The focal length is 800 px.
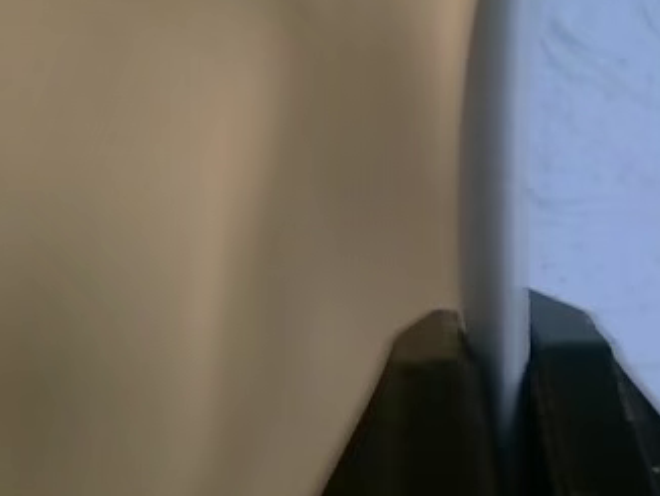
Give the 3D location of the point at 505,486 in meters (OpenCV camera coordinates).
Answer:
(0.016, 0.022, 0.072)

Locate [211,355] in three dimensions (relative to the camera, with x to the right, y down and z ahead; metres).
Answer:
(-0.028, 0.026, 0.196)

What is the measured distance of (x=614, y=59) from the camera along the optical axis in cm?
11.0

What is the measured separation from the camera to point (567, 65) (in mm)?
107

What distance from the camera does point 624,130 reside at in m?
0.109

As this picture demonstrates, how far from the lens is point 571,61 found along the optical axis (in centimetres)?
10.7

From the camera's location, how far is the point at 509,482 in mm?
71

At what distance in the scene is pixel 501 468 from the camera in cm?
7.2

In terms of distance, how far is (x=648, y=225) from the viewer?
10.8cm

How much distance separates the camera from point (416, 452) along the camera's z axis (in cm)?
6.5

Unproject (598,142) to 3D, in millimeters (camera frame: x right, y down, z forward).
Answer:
(37, -14, 107)

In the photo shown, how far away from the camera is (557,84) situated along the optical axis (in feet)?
0.347
